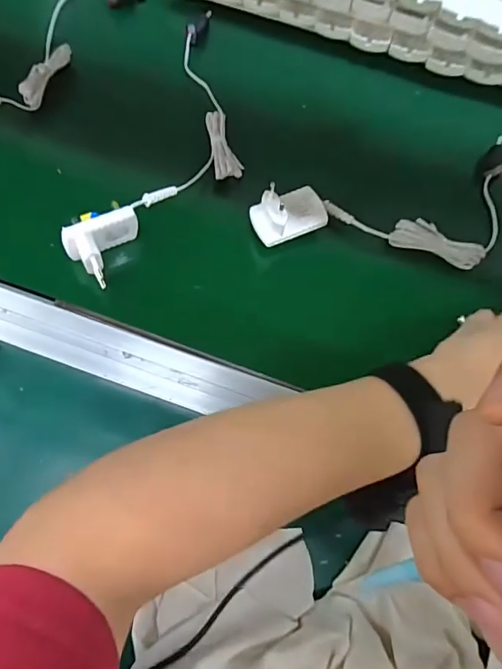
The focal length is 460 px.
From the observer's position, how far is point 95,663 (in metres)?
0.172

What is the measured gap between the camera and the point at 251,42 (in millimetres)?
490

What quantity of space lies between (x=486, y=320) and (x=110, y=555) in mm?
310

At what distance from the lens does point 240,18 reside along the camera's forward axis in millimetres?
483

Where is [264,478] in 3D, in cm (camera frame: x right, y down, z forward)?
(0.6, 7.1, 23.1)

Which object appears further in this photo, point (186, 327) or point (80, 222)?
point (186, 327)

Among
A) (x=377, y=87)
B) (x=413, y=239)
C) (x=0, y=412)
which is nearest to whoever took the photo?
(x=0, y=412)

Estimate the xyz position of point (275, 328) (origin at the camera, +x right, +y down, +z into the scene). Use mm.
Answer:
(22, -6, 434)

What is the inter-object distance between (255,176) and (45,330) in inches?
11.85

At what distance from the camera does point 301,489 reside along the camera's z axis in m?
0.234

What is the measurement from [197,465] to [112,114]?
1.269 ft

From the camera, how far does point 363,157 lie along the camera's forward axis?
0.517 meters

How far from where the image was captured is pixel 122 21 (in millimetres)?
483

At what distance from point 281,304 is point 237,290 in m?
0.043

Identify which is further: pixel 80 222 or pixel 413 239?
pixel 413 239

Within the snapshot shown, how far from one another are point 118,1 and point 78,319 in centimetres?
36.6

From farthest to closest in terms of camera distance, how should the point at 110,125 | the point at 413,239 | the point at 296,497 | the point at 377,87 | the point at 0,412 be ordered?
the point at 377,87
the point at 110,125
the point at 413,239
the point at 0,412
the point at 296,497

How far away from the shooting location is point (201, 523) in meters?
0.216

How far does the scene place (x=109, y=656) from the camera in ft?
0.593

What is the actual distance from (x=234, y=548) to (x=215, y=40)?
489 millimetres

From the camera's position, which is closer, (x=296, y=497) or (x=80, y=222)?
(x=296, y=497)

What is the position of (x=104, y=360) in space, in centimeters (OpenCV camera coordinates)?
(-11.3, 2.0, 34.5)

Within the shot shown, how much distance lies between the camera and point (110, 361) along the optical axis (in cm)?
34.6
